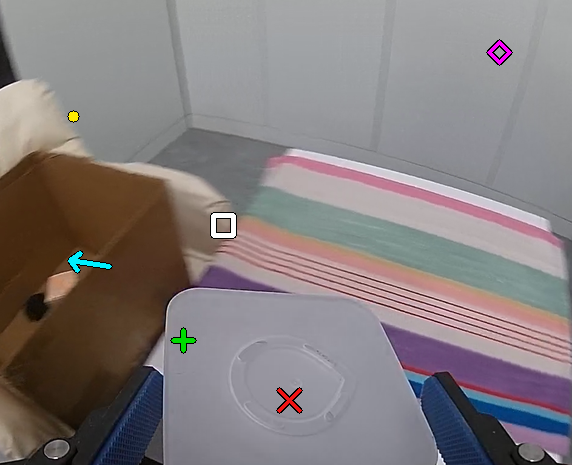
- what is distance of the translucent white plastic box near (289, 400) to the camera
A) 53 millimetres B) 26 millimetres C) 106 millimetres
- C)
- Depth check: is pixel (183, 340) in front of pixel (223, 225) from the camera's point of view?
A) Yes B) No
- A)
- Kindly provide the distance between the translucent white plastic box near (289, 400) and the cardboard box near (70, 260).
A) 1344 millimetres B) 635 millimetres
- B)
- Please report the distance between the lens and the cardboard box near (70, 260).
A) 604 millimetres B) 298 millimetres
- A)
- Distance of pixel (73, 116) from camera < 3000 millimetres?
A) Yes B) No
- A)
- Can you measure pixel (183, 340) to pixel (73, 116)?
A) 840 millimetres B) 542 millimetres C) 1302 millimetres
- C)
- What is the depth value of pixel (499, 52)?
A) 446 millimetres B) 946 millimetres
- B)
